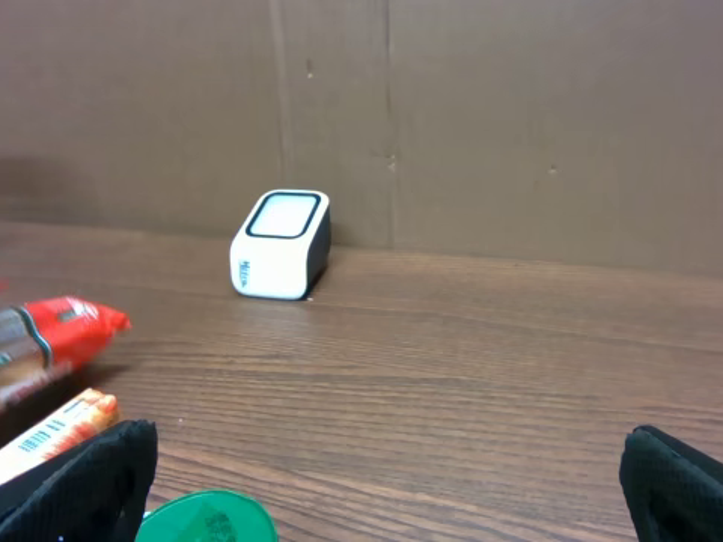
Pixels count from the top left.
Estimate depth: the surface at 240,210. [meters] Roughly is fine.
Around 0.71 meters.

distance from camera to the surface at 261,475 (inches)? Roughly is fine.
Maybe 13 inches.

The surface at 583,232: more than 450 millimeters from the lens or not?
Yes.

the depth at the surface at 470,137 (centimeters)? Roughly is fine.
Looks like 57 centimeters.

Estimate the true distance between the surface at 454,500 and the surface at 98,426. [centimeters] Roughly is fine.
Roughly 23 centimeters in a straight line.

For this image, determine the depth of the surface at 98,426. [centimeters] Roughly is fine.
It's 31 centimeters away.

